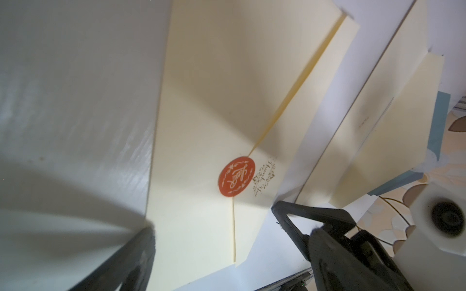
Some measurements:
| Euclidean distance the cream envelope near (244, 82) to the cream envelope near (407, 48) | 7.5 inches |
